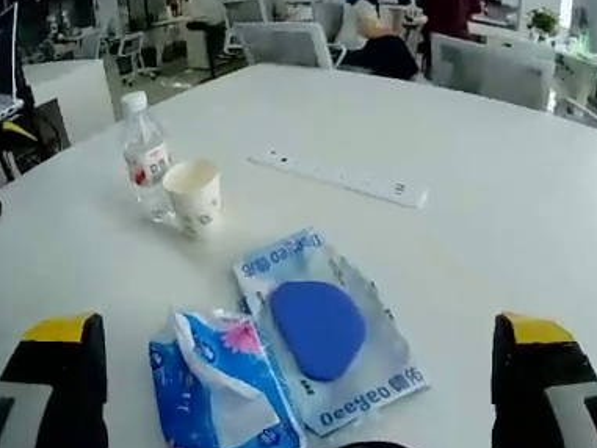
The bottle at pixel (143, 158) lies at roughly 380 millimetres from the camera.
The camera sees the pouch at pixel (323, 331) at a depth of 295 millimetres.
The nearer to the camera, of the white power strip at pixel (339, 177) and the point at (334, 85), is the white power strip at pixel (339, 177).
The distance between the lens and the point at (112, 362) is 284 millimetres.
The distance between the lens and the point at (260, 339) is 285 millimetres.
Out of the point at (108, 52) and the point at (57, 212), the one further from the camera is the point at (108, 52).
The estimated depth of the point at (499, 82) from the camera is 867 millimetres.
